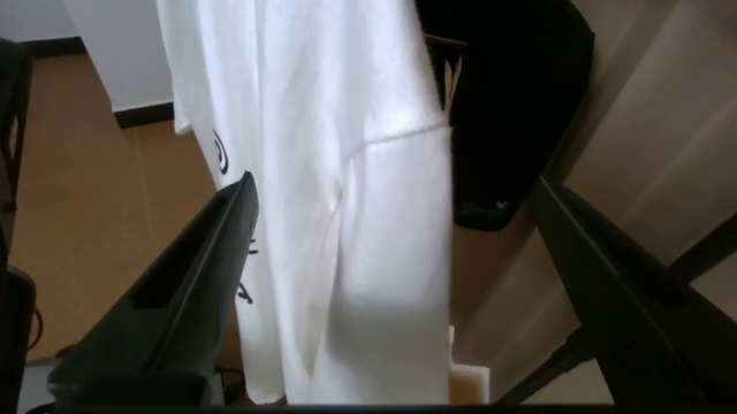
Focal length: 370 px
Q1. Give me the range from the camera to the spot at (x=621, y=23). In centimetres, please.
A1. About 44.9 cm.

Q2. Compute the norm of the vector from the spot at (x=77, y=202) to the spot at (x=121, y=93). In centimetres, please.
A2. About 54.3 cm.

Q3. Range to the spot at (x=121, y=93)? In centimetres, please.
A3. About 162.2 cm.

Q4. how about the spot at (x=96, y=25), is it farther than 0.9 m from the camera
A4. Yes.

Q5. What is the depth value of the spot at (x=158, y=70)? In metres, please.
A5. About 1.621 m.

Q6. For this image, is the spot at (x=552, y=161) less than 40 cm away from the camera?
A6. No.

